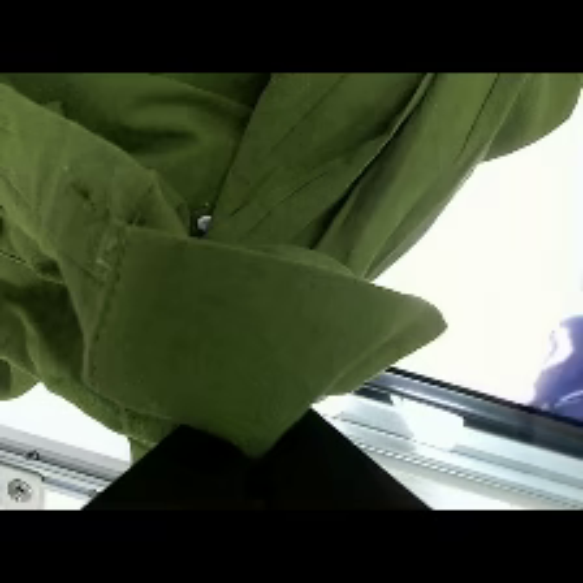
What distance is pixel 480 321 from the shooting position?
0.373 m

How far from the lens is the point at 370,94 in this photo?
29.7 cm

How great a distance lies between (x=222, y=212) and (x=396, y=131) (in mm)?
97

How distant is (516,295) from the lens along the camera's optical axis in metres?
0.363

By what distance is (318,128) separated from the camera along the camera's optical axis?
30.4cm

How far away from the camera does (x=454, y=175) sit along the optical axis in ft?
1.018

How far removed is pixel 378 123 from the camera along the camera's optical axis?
0.302 m

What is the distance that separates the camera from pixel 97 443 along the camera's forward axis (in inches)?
17.86

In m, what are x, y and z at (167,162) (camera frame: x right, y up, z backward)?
(-0.047, 0.088, -0.327)

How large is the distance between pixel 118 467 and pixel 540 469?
30.2cm

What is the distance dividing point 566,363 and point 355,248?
0.547 feet

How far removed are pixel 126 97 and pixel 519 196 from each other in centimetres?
22.8

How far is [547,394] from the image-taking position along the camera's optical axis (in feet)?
1.259

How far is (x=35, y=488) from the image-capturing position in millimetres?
470

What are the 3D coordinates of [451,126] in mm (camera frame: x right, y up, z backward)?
(100, 100, -303)

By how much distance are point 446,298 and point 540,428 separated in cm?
11.1

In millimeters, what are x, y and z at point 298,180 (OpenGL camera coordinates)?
(23, 74, -308)

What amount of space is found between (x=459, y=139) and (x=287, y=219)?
0.097 metres
